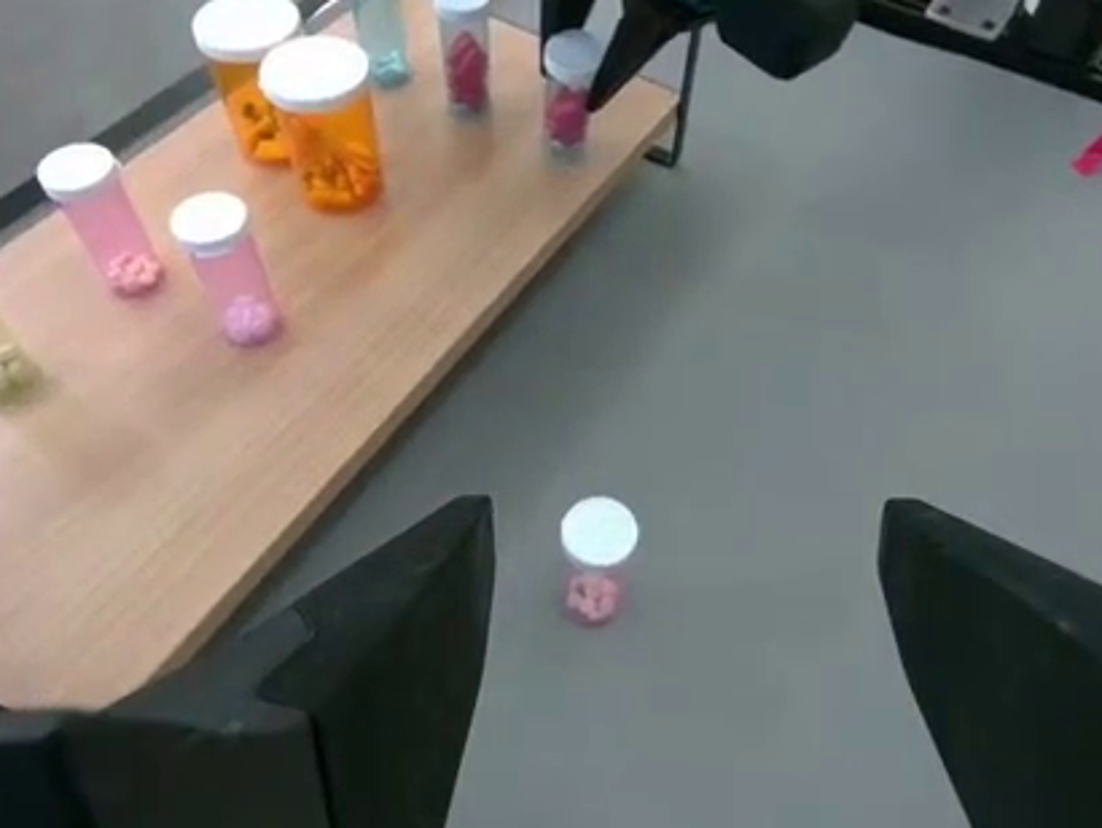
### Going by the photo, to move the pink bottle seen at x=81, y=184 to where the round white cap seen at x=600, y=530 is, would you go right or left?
Right

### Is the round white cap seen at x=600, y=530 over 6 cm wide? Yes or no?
No

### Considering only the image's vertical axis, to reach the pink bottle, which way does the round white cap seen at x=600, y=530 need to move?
Up

